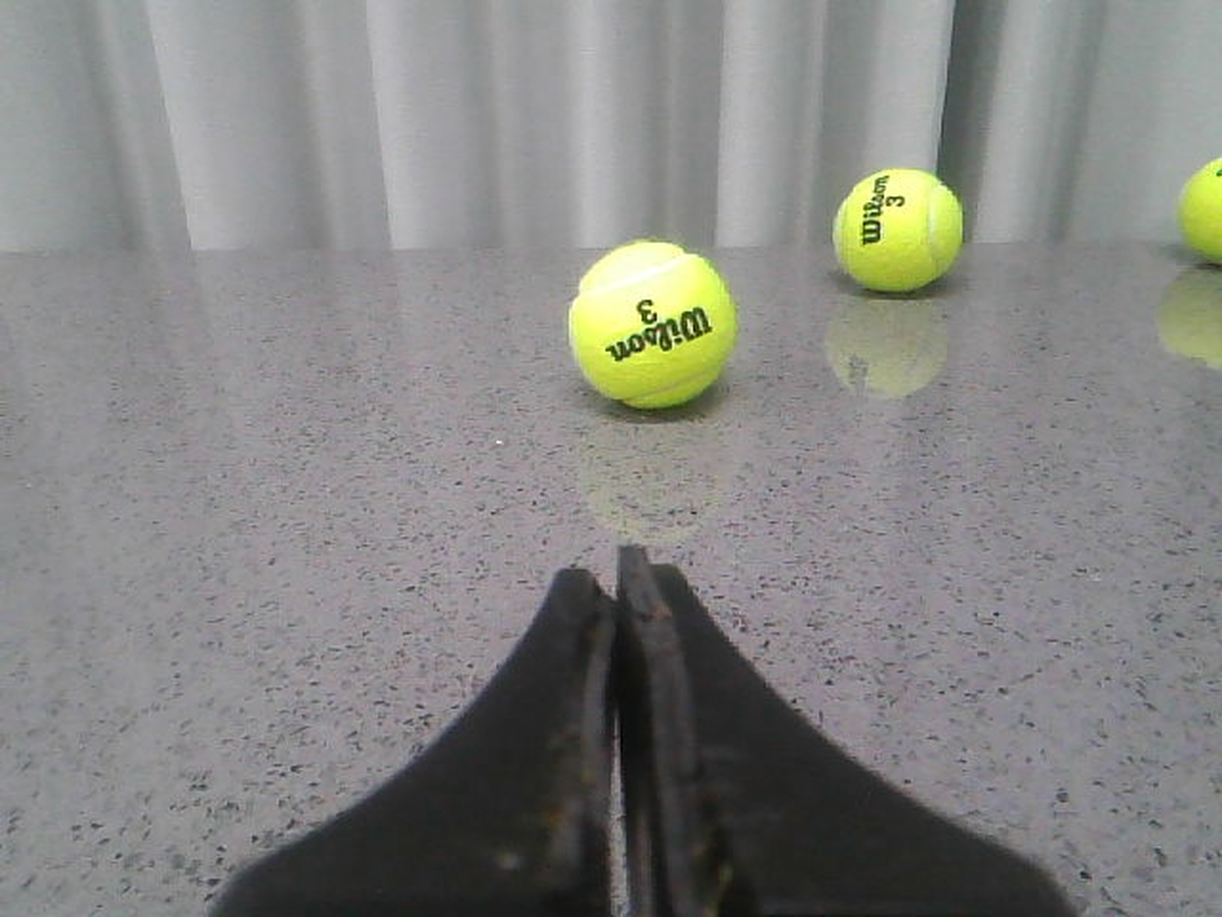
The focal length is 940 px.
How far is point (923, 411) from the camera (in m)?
0.38
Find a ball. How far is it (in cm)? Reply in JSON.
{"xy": [898, 230], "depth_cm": 49.0}
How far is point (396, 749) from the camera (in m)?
0.21
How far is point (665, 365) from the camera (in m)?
0.35
